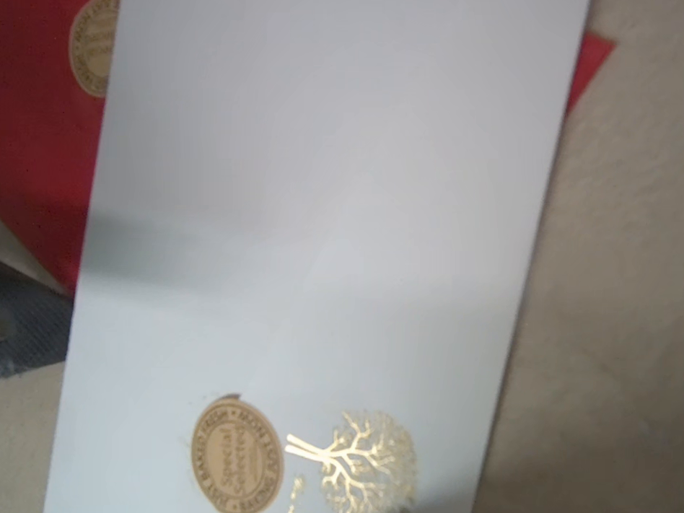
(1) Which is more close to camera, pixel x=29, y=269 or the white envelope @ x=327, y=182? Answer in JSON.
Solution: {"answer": "white envelope @ x=327, y=182"}
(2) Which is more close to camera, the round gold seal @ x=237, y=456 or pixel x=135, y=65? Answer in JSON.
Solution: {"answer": "round gold seal @ x=237, y=456"}
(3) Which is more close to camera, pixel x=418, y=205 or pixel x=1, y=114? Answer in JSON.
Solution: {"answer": "pixel x=418, y=205"}
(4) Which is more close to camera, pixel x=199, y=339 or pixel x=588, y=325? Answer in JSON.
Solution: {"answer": "pixel x=588, y=325"}
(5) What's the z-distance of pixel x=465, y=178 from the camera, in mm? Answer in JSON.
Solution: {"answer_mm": 94}
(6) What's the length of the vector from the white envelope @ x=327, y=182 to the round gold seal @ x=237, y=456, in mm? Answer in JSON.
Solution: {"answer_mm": 61}
